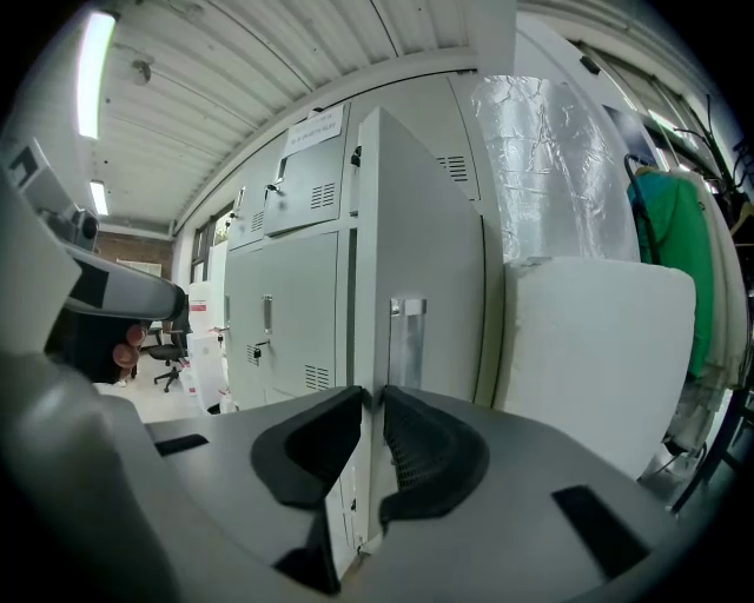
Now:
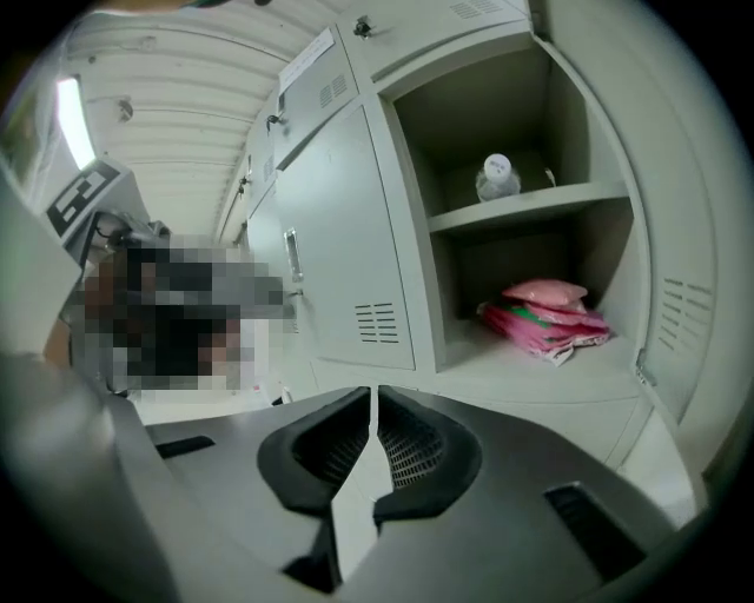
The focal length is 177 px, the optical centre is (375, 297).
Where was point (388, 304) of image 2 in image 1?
[325, 370]
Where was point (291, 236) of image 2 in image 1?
[269, 300]
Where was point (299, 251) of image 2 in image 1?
[273, 313]
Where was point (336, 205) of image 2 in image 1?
[305, 297]
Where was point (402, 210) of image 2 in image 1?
[343, 322]
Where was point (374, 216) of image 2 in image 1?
[327, 318]
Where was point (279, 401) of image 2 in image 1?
[216, 409]
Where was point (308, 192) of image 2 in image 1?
[286, 274]
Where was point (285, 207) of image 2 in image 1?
[266, 272]
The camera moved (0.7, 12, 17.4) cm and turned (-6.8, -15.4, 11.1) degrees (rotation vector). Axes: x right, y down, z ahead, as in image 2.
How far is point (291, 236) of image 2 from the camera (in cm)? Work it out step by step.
In image 1: (269, 300)
Lens distortion: too large to triangulate
Estimated depth ≈ 34.2 cm
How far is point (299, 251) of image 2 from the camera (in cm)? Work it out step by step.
In image 1: (273, 313)
Lens distortion: too large to triangulate
Estimated depth ≈ 33.6 cm
